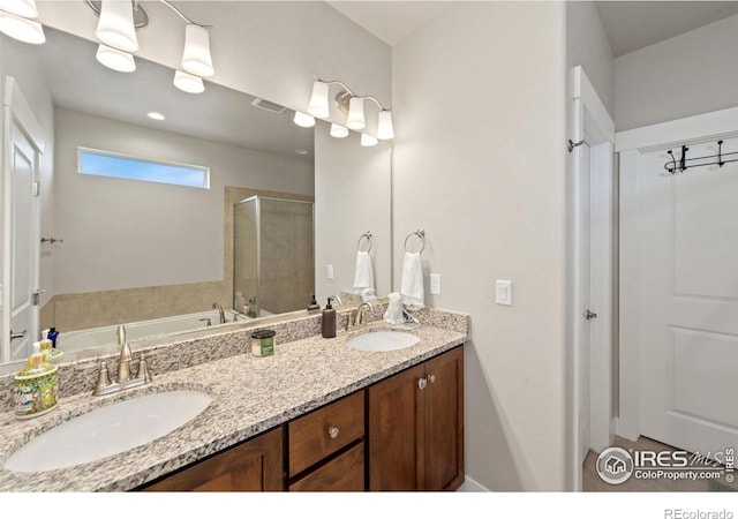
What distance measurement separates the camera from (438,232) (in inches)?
69.3

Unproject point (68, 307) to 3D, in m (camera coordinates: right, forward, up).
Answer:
(-1.04, 1.05, -0.17)

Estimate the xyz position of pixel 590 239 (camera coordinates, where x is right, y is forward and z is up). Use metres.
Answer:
(1.45, 1.98, 0.13)

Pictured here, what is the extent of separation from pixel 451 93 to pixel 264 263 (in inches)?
54.0

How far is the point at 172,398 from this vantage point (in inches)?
40.3

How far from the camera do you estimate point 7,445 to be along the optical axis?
0.71 metres

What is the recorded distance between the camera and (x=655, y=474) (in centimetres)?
182

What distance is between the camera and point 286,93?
1.53m

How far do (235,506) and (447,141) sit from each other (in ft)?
5.79

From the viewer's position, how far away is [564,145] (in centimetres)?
130

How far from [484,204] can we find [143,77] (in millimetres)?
1560

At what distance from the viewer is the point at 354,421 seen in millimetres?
1079

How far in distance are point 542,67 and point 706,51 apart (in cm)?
139

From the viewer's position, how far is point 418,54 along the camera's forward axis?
187cm

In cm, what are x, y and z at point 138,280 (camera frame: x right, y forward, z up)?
(-88, 117, -8)

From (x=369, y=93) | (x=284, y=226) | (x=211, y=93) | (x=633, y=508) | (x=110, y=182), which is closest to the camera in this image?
(x=633, y=508)

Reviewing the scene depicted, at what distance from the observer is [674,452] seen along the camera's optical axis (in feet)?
6.40

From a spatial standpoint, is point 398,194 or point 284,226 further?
point 398,194

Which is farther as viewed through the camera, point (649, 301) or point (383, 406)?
point (649, 301)

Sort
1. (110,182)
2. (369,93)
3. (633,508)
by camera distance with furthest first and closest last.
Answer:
(369,93) → (110,182) → (633,508)

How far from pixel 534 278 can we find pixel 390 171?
1103 millimetres

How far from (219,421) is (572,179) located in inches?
64.3

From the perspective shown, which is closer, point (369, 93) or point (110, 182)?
point (110, 182)
